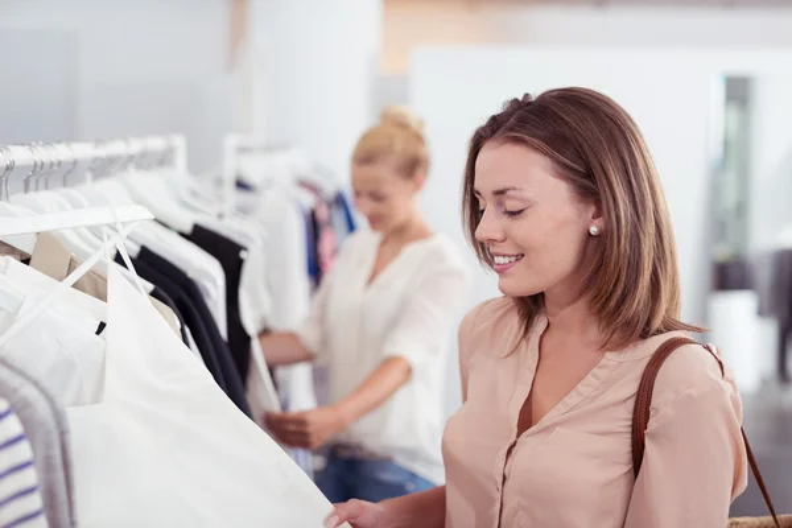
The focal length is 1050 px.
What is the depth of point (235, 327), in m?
2.359
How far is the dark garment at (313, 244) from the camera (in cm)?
387.9
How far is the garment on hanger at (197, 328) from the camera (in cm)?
197.0
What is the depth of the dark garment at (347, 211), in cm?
442.6
